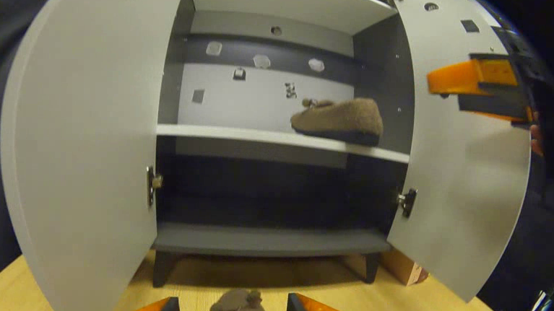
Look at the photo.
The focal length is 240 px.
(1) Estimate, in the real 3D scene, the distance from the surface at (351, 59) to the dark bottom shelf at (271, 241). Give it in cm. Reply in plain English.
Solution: Best guess: 65cm.
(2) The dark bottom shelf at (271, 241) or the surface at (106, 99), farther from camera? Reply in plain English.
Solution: The dark bottom shelf at (271, 241), by depth.
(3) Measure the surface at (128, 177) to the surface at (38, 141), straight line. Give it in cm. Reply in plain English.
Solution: About 16cm, straight-line.
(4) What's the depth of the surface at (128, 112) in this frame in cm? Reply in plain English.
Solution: The depth is 21cm.
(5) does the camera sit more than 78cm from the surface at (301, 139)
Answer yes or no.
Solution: no
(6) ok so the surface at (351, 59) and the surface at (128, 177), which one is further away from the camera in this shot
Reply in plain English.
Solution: Farther: the surface at (351, 59)
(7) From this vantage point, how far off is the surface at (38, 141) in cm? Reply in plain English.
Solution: Depth: 8cm.
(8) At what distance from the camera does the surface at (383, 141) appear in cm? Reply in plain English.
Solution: That's 53cm.
